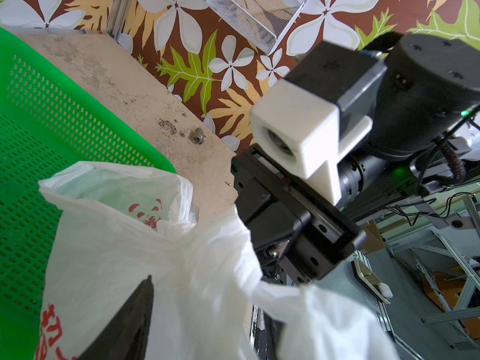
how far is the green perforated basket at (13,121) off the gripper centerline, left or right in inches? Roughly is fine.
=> left by 12
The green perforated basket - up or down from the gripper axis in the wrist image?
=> up
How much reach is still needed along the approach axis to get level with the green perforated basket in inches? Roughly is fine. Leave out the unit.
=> 10
